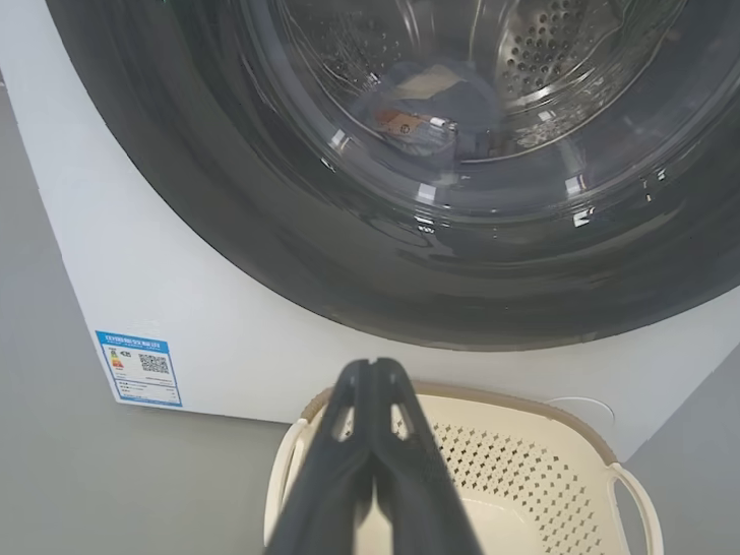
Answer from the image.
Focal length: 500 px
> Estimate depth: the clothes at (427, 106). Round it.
approximately 41cm
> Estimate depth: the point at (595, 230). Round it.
approximately 32cm
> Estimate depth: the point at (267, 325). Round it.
approximately 43cm
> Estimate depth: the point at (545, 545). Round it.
approximately 48cm
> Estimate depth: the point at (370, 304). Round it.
approximately 36cm
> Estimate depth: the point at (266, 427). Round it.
approximately 55cm
